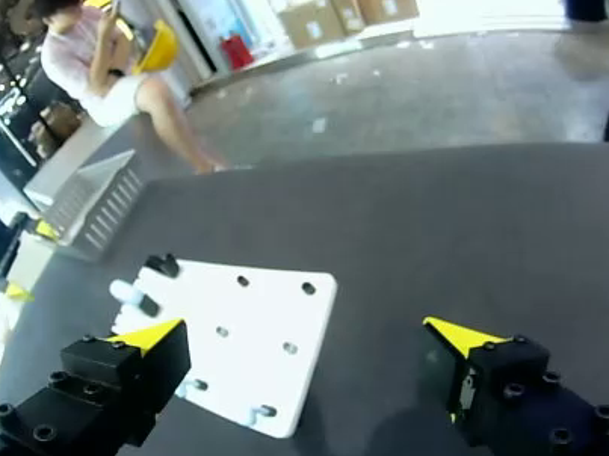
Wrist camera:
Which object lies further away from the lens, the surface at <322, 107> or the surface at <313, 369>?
The surface at <322, 107>.
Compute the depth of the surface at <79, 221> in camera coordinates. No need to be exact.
0.7 m.
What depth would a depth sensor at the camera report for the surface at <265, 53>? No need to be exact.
3.1 m.
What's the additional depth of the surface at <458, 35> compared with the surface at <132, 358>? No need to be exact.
2.0 m.
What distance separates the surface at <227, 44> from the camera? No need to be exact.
2.9 m.
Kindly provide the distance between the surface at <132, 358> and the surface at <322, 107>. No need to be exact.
2.1 m.
